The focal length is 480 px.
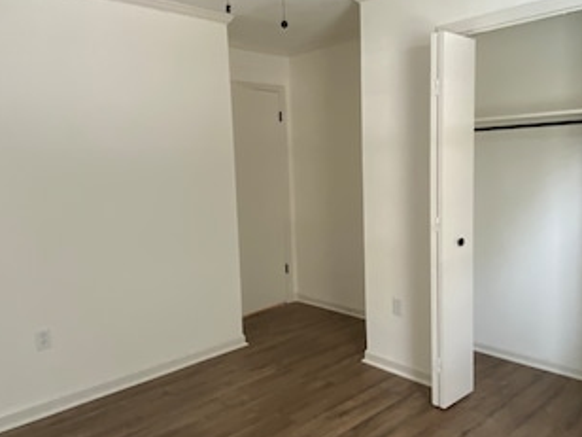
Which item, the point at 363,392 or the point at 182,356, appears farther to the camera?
the point at 182,356

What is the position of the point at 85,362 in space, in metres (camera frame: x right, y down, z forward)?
(-1.25, 0.89, 3.07)

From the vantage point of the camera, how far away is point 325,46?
4378 millimetres

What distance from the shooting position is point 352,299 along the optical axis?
4500 mm

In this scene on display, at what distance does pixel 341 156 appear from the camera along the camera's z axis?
4.47 meters

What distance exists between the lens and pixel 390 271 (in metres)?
3.22

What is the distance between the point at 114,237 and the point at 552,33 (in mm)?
3070

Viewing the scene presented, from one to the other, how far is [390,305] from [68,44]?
2573mm

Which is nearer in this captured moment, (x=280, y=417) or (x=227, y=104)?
(x=280, y=417)

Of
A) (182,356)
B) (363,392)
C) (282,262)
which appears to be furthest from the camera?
(282,262)

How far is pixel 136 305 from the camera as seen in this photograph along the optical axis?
3.27m

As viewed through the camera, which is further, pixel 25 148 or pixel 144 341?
pixel 144 341

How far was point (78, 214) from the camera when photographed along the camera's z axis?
301 centimetres

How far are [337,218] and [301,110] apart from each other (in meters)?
1.13

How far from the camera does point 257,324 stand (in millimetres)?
4353

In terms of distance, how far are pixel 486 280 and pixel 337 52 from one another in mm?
2391

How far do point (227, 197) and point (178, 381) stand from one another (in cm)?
134

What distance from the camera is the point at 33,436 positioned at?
2716 mm

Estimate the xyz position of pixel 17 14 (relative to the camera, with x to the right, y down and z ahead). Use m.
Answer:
(-1.48, -1.12, 2.73)

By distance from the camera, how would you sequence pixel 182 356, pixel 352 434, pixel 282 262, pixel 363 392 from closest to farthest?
pixel 352 434 < pixel 363 392 < pixel 182 356 < pixel 282 262

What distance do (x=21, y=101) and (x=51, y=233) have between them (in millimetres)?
760

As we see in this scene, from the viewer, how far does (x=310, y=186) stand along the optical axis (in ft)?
15.7

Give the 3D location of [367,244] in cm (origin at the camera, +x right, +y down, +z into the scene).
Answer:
(55, 18, 332)
